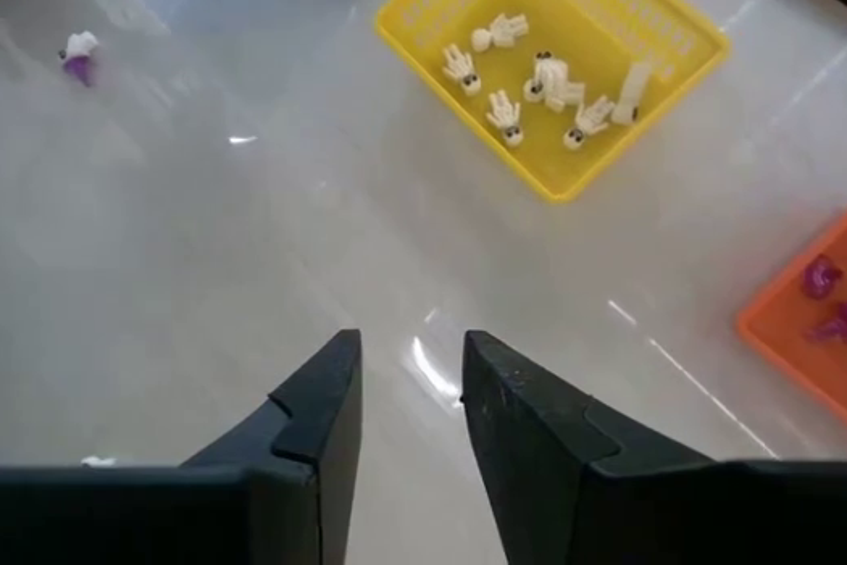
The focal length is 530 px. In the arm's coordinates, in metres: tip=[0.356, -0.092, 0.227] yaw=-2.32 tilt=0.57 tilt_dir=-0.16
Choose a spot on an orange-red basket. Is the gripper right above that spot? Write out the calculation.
Orange-red basket: at (834, 365)
Spot straight below the gripper: (517, 338)
Gap right in the image ≈ 0.161 m
Gap up in the image ≈ -0.014 m
Image right, in the arm's axes = (cos(yaw), sin(yaw)) = (cos(-2.32), sin(-2.32)) = (-0.681, -0.732)
Image up, in the arm's axes = (-sin(yaw), cos(yaw)) = (0.732, -0.681)
Move = gap right × image right + gap up × image up = 0.161 × (-0.681, -0.732) + (-0.014) × (0.732, -0.681) = (-0.120, -0.108) m
Goal = tip + move = (0.356, -0.092) + (-0.120, -0.108) = (0.236, -0.200) m
Length of the move = √((-0.120)² + (-0.108)²) = 0.161 m
Lined up (within 0.02 m)? 0.161 ≥ 0.02, so no
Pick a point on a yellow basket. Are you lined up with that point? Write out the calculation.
Yellow basket: at (609, 25)
Spot straight below the gripper: (517, 338)
Gap right in the image ≈ 0.058 m
Gap up in the image ≈ 0.180 m
Image right, in the arm's axes = (cos(yaw), sin(yaw)) = (cos(-2.32), sin(-2.32)) = (-0.681, -0.732)
Image up, in the arm's axes = (-sin(yaw), cos(yaw)) = (0.732, -0.681)
Move = gap right × image right + gap up × image up = 0.058 × (-0.681, -0.732) + 0.180 × (0.732, -0.681) = (0.092, -0.165) m
Goal = tip + move = (0.356, -0.092) + (0.092, -0.165) = (0.448, -0.257) m
Length of the move = √(0.092² + (-0.165)²) = 0.189 m
Lined up (within 0.02 m)? 0.189 ≥ 0.02, so no
